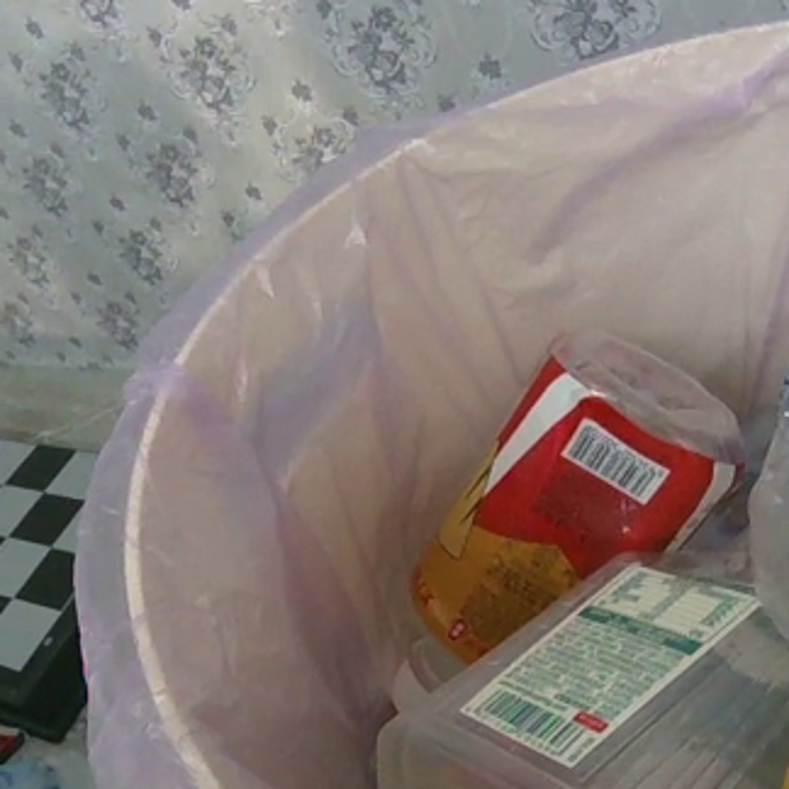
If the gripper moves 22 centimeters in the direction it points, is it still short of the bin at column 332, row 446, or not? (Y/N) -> N
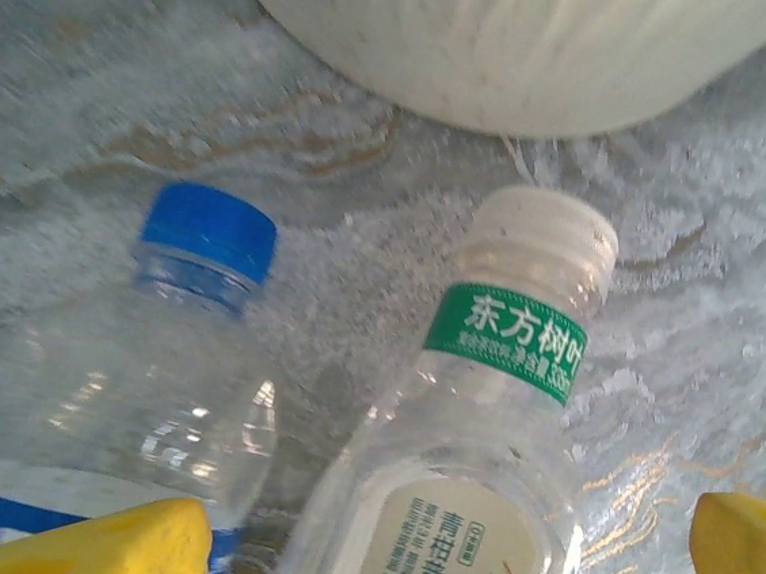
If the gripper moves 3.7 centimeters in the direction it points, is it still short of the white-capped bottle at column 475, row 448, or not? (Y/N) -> N
